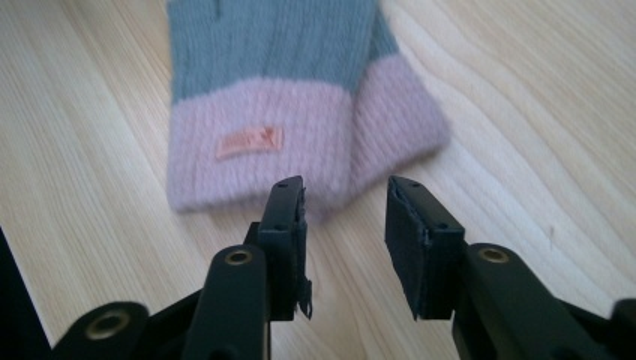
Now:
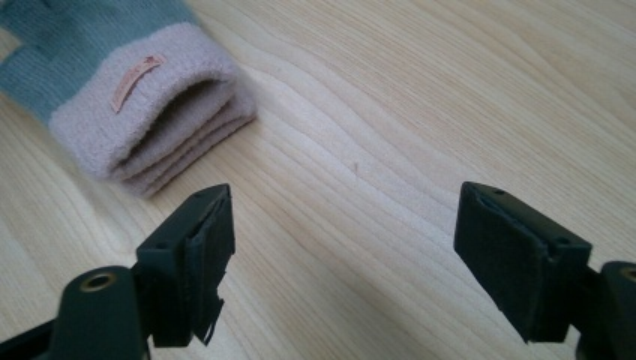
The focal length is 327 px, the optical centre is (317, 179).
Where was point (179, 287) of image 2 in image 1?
on the gripper
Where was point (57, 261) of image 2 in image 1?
hidden
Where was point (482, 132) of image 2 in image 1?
out of view
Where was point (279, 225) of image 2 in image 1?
hidden
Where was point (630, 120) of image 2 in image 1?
out of view
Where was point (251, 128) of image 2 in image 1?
[434, 157]
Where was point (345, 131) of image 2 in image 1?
[545, 183]
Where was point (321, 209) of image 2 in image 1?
hidden
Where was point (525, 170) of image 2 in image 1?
out of view
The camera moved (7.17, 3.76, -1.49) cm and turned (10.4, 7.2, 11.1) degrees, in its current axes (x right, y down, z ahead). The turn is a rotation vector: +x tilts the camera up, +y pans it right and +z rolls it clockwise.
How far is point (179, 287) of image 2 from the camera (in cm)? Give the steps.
Same point in image 1: it moves with the camera, so can't triangulate
Depth ≈ 6.5 cm
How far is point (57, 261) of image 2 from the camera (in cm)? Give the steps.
Same point in image 1: hidden, so can't triangulate
Depth ≈ 15.0 cm
